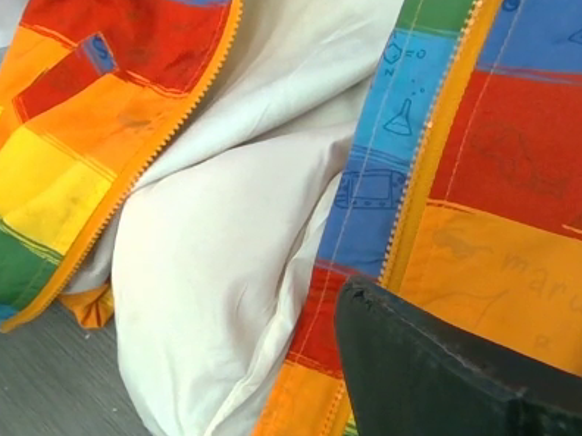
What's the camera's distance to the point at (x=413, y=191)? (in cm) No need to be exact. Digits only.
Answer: 27
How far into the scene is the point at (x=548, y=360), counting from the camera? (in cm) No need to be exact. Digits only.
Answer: 25
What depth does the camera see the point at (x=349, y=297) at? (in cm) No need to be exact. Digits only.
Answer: 15
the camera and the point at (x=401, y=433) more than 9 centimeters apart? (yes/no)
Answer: Yes
